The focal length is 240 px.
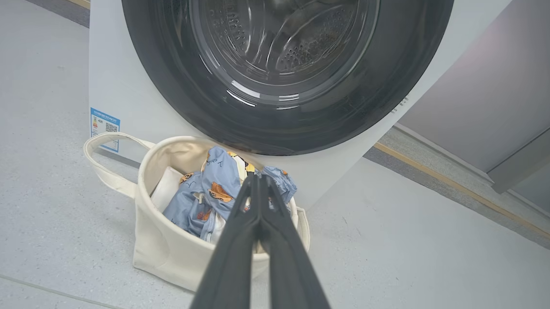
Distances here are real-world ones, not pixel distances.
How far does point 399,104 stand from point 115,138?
0.576m

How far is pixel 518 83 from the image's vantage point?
1.417 metres

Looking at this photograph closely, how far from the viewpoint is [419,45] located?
374mm

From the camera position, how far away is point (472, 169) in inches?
73.87

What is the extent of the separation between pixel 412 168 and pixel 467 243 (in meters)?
0.470

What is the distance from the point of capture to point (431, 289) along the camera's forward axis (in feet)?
2.824

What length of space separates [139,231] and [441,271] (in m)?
1.128

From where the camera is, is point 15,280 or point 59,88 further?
point 59,88

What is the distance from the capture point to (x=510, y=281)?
1.163 metres

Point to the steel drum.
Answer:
[292,35]

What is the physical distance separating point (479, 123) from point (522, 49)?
496 mm

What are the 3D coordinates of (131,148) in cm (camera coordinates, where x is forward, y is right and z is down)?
(59.1, -36.6, -1.5)

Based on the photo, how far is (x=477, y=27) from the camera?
1.239ft

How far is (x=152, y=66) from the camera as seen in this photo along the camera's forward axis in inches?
16.13

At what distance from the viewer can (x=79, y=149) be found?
0.607 meters

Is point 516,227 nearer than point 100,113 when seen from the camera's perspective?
No

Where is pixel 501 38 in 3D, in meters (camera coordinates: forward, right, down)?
(1.267, 1.236, -0.636)

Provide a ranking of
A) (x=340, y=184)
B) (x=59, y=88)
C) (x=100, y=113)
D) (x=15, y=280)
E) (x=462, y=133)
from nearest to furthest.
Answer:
(x=15, y=280), (x=100, y=113), (x=59, y=88), (x=340, y=184), (x=462, y=133)
